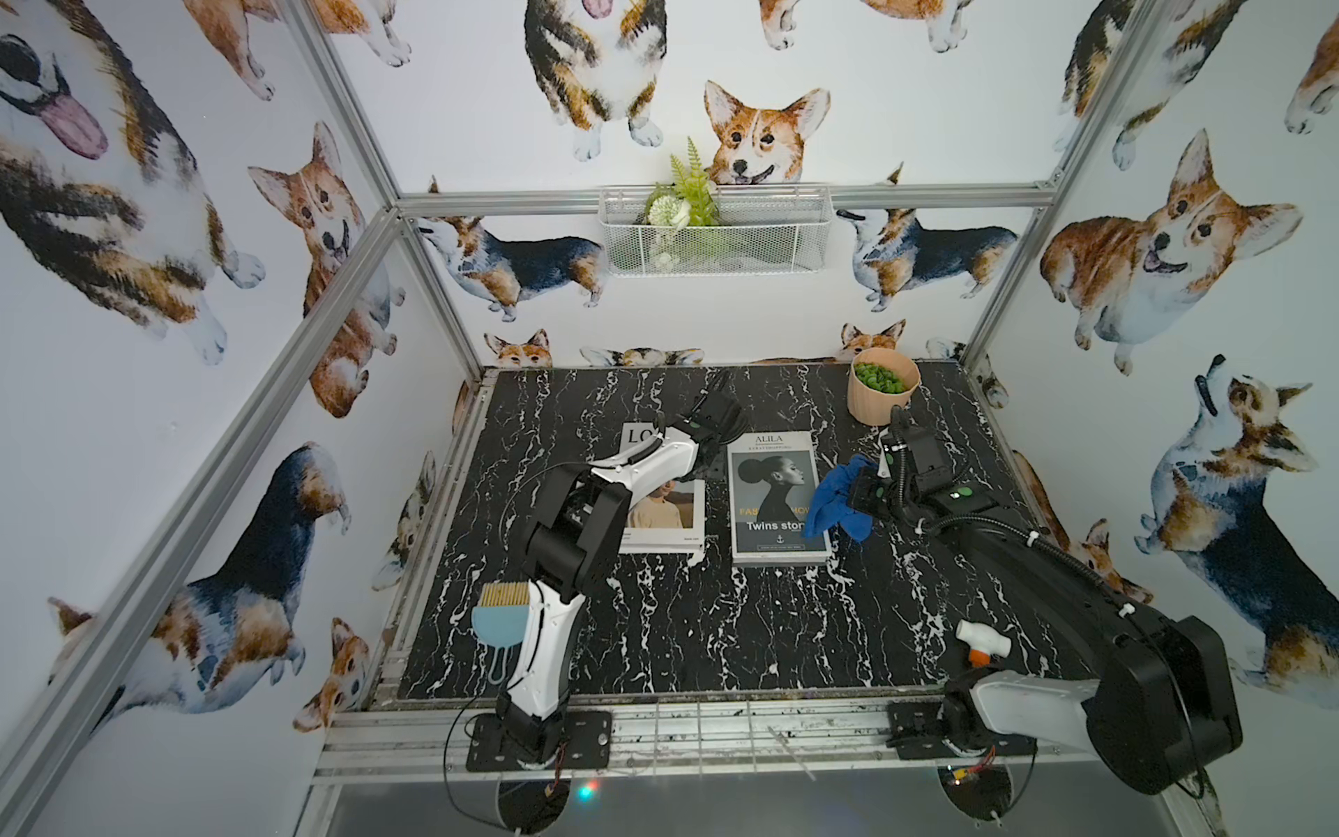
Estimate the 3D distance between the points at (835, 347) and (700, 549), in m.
0.60
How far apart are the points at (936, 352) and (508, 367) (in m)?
1.05
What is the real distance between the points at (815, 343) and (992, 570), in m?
0.77
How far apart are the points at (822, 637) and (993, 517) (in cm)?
39.4
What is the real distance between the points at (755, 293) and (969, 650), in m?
0.77
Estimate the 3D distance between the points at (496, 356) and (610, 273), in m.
0.47
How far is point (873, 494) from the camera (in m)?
0.76
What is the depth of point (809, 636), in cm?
85.1
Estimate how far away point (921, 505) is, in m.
0.63
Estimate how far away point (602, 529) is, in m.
0.55
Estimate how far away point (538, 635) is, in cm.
59.6
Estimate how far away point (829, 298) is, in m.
1.14
